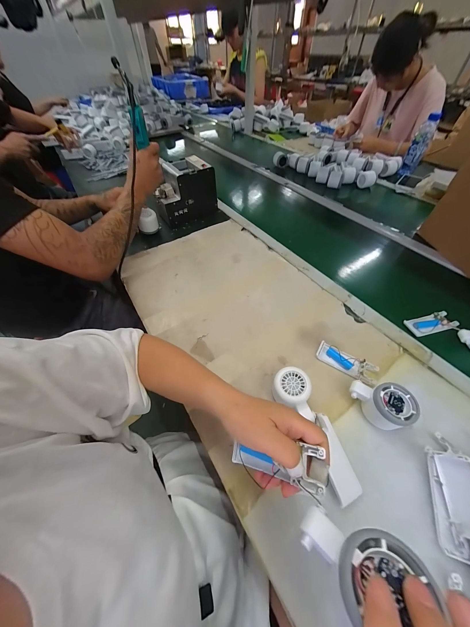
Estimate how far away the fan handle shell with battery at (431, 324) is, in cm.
45.8
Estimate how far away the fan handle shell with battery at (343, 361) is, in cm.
39.9
